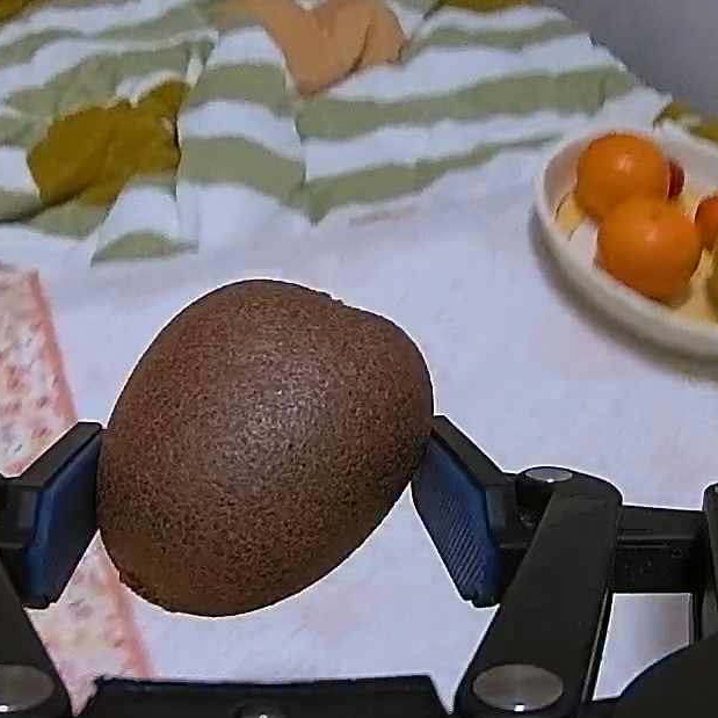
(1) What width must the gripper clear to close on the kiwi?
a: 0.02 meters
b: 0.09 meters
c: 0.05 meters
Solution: c
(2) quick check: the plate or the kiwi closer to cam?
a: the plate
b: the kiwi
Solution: b
